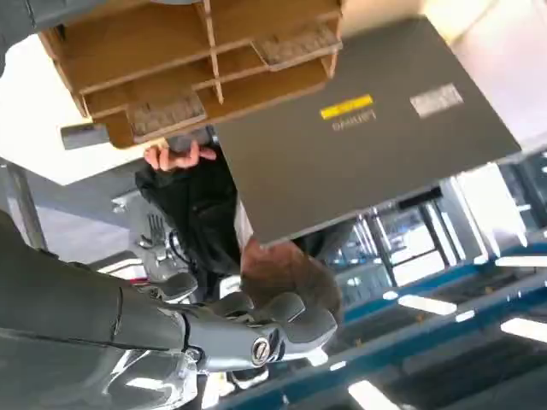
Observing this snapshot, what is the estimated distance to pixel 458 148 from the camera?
48.9 cm

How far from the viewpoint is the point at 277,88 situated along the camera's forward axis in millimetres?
315

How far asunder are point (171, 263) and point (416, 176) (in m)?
1.915

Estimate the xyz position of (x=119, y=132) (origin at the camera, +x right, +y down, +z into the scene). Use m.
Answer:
(-0.124, -0.058, 0.288)

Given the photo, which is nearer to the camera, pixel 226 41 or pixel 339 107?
pixel 226 41

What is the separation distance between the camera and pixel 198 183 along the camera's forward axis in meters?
0.906

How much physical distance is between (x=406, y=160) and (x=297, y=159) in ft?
0.447

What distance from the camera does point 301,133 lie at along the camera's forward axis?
1.623ft

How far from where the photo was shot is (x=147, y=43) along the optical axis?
0.254 metres

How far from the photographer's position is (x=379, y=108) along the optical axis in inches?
20.06

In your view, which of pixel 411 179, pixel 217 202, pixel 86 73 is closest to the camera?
pixel 86 73

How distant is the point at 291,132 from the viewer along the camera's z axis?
495 millimetres

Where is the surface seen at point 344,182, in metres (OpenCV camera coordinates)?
(0.087, -0.028, 0.471)

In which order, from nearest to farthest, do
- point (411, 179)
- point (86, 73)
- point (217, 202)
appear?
point (86, 73)
point (411, 179)
point (217, 202)

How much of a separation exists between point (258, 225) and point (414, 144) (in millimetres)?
227

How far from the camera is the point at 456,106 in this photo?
512mm

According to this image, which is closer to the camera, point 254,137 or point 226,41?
point 226,41

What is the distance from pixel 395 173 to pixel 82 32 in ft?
1.225

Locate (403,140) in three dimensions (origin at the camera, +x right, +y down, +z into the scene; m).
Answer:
(0.166, -0.083, 0.493)

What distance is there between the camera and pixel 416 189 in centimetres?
47.0

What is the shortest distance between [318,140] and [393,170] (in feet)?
0.332

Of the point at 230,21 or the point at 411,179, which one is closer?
the point at 230,21
